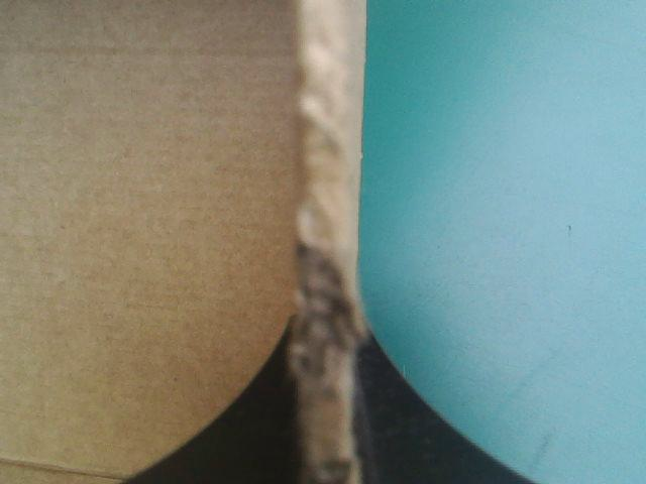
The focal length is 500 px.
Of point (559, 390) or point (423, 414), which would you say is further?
point (559, 390)

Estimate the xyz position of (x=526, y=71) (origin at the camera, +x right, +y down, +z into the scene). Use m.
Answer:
(0.167, -0.120, 0.410)

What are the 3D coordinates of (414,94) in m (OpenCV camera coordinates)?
(0.079, -0.107, 0.428)

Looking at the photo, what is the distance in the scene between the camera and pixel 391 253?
386 mm

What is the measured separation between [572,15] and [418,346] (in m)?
0.301

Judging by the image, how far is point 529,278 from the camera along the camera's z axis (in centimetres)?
35.4

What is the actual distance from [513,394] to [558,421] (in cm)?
3.0

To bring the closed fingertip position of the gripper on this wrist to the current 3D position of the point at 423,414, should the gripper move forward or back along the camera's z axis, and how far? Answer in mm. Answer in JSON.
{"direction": "back", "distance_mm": 43}

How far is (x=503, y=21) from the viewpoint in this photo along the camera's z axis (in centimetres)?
43.1

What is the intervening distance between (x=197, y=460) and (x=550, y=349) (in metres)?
0.324

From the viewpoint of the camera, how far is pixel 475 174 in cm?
39.0

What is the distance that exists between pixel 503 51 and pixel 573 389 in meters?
0.268

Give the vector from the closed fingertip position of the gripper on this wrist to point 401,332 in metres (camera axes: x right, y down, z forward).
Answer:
(0.056, 0.051, 0.241)

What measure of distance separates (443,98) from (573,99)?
0.098m

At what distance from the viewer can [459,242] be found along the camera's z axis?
375 mm

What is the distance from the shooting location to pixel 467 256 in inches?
14.57

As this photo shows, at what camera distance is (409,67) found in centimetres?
43.8

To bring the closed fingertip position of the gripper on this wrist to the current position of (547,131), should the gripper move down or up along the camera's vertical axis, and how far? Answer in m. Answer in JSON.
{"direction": "up", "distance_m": 0.099}

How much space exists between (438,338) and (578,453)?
107 millimetres

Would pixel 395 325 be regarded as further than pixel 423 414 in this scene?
Yes

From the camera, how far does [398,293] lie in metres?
0.374

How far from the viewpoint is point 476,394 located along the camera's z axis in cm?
33.7

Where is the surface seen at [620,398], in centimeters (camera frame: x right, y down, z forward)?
(18.8, 11.4, 31.6)

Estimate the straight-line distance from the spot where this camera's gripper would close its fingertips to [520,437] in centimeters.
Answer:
26.1
